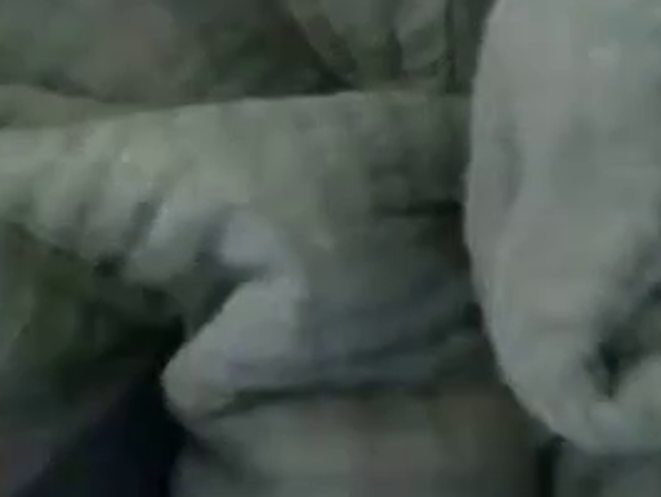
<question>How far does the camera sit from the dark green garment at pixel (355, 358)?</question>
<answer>approx. 0.08m</answer>
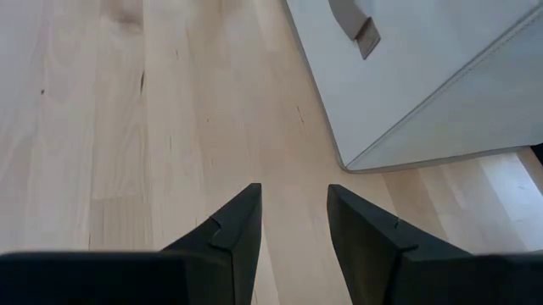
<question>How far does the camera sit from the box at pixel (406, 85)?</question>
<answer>approx. 0.19m</answer>
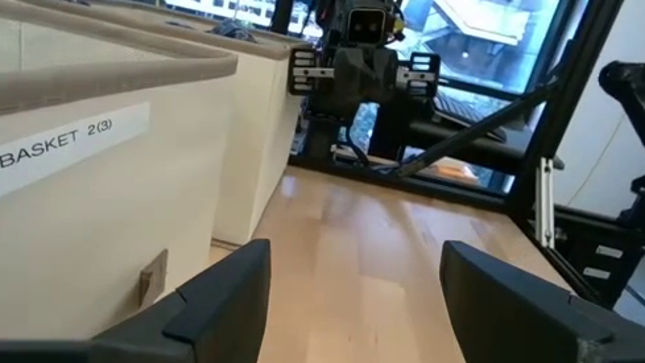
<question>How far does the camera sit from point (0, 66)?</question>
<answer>approx. 0.27m</answer>
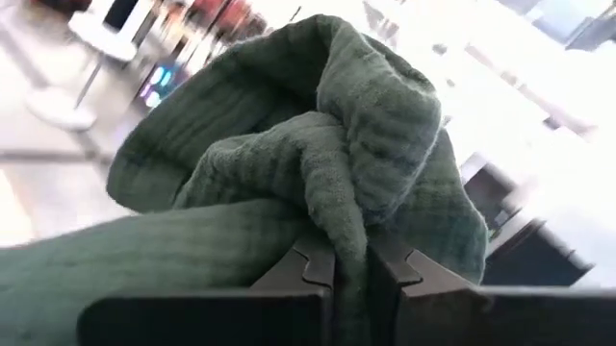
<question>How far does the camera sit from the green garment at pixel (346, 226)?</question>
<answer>approx. 0.09m</answer>
